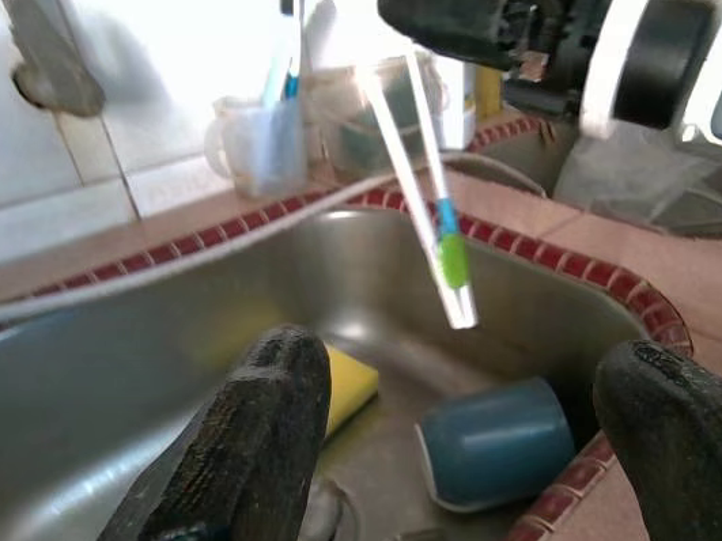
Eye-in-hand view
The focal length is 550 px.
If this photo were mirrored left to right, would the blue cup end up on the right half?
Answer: no
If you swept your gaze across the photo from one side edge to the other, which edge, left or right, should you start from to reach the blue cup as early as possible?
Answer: right
